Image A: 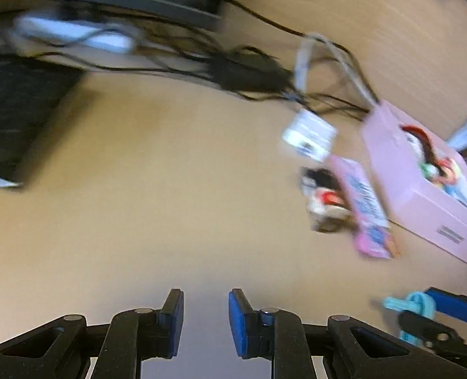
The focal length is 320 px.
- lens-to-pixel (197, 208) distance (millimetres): 232
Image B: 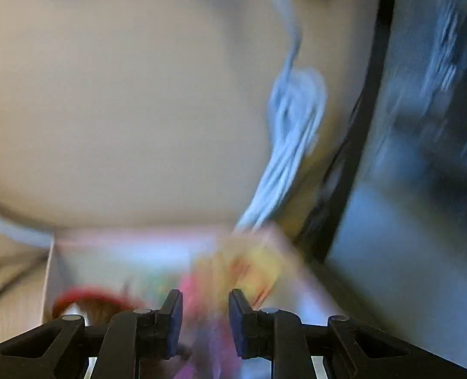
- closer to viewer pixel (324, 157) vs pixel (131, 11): pixel (131, 11)
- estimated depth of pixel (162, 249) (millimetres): 267
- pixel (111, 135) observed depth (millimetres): 272
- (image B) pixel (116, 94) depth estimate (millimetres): 258
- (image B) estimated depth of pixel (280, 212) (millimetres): 342
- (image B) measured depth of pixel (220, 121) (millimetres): 296
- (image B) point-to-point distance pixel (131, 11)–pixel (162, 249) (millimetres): 206
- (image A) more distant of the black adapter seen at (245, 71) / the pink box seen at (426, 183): black adapter
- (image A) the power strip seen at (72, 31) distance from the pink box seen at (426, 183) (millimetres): 449
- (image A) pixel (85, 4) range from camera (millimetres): 337
